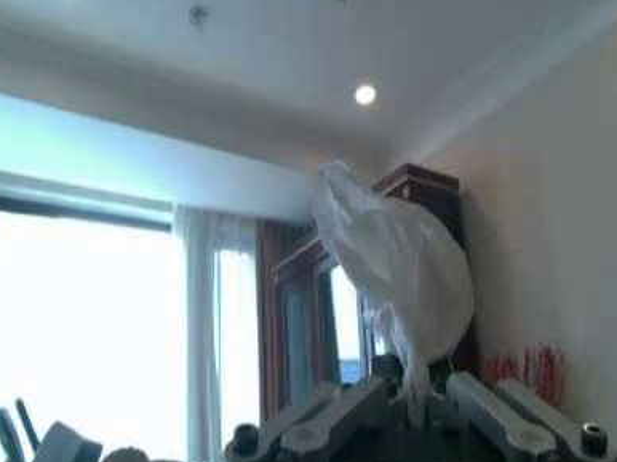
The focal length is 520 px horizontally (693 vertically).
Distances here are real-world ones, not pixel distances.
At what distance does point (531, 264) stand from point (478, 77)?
2.896 feet

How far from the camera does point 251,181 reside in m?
3.494

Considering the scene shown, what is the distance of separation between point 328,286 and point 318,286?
0.449ft

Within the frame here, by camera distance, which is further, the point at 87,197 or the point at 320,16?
the point at 87,197

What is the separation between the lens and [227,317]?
4.123 metres

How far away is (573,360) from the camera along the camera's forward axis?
2.309m

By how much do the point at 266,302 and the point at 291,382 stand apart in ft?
2.162

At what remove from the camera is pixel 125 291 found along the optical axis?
4.146 metres

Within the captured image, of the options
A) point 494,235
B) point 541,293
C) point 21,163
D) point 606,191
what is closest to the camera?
point 606,191

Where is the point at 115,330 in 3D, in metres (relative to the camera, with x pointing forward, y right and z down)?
(4.056, -1.399, 0.540)

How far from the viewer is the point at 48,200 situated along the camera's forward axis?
3971 mm

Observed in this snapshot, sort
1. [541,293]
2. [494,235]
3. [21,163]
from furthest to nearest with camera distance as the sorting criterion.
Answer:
1. [21,163]
2. [494,235]
3. [541,293]

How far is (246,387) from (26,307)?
155.4 cm

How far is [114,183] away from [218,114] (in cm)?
80.5

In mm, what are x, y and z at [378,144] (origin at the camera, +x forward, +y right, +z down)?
(3661, 499, -463)

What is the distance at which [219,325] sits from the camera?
407.7 centimetres

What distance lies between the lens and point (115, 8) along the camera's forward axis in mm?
2455

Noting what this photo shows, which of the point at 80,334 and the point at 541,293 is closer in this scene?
the point at 541,293

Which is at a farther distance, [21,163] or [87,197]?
[87,197]

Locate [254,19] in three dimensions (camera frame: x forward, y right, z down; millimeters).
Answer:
(2537, -254, -769)

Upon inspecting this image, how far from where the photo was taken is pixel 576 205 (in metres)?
2.367

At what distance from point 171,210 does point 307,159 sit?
135.4 cm

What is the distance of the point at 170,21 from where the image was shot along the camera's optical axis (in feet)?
8.353
